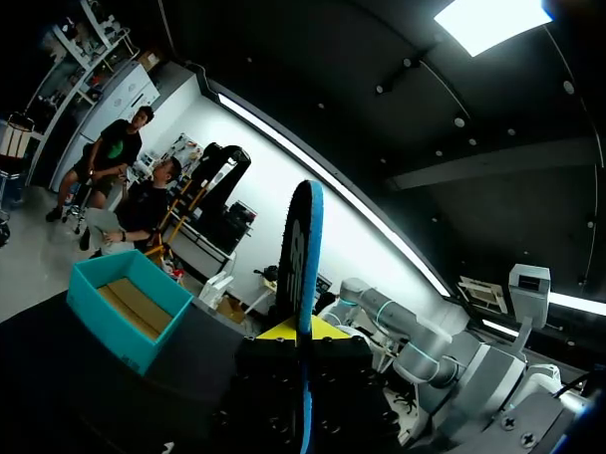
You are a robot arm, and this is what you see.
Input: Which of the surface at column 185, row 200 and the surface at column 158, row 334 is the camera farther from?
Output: the surface at column 185, row 200
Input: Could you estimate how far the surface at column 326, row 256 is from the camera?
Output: 3.37 metres
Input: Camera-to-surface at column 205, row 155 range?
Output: 2.33 metres
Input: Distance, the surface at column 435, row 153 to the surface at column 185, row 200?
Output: 3.17 metres
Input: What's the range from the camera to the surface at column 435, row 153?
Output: 2.06 metres
